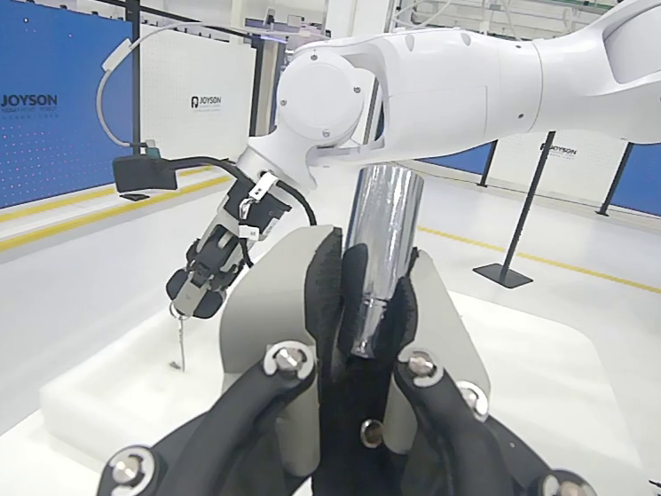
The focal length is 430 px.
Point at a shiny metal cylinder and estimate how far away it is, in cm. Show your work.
Location: (386, 201)
Edge pixels: (358, 356), (394, 164)
Span in pixels = sqrt((394 - 358)^2 + (356 - 164)^2) = 195 px
Physical span: about 5.6 cm
Depth = focal length * physical span / span in pixels = 430 * 5.6 / 195 = 12.3 cm
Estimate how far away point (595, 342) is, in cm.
205.4
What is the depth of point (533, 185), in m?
2.391
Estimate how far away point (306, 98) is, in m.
0.357
